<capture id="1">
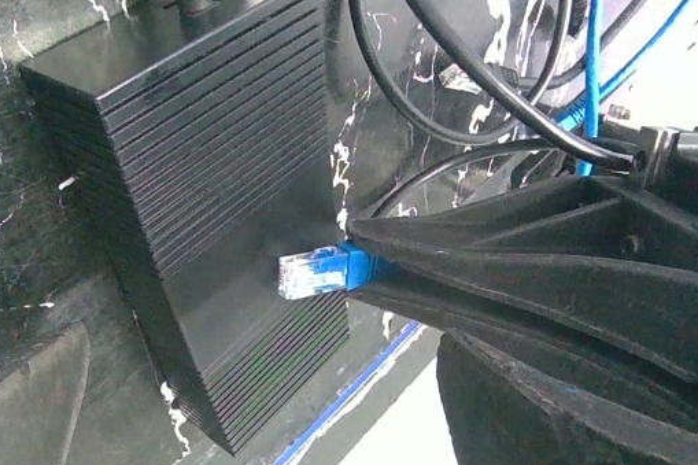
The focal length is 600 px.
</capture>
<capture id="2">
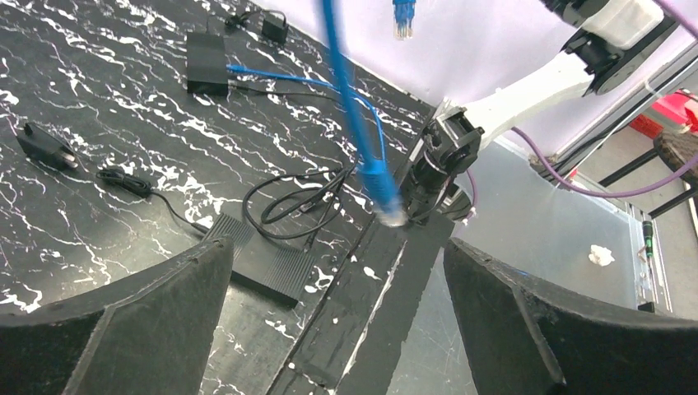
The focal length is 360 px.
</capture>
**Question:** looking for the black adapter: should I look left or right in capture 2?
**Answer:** left

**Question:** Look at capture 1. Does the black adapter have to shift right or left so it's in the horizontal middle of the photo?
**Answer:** right

